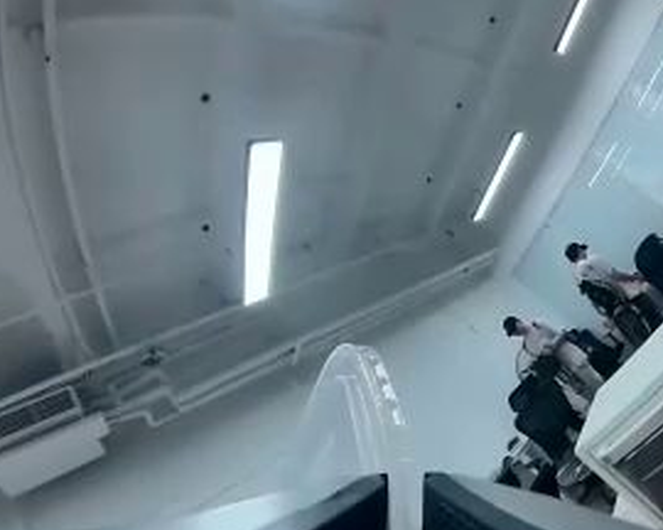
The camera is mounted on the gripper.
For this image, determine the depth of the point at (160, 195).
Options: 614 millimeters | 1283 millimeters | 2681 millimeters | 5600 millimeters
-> 2681 millimeters
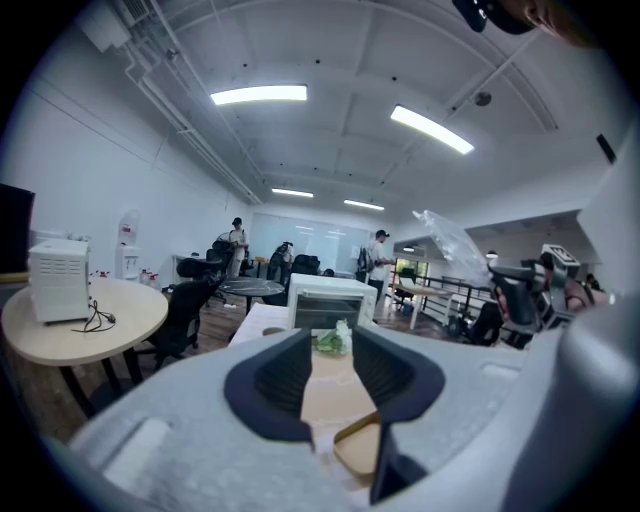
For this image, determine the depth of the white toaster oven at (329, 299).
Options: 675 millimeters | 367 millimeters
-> 675 millimeters
